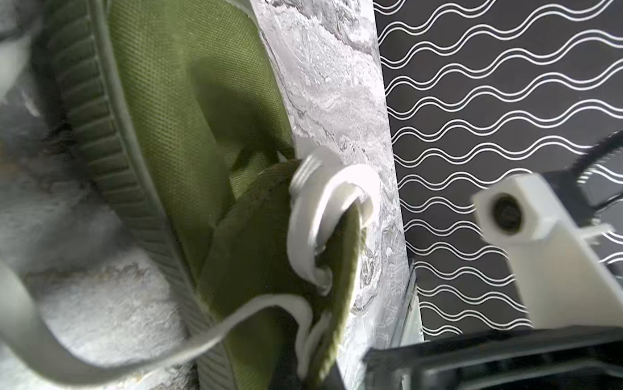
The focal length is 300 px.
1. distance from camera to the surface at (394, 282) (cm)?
That's 46.3 cm.
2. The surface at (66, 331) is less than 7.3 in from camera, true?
Yes
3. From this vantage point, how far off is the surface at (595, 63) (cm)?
Looks like 38.8 cm.
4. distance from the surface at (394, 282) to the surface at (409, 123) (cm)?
About 25.2 cm.
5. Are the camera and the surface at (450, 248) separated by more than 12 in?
Yes
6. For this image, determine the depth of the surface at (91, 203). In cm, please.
Maybe 11.1 cm.
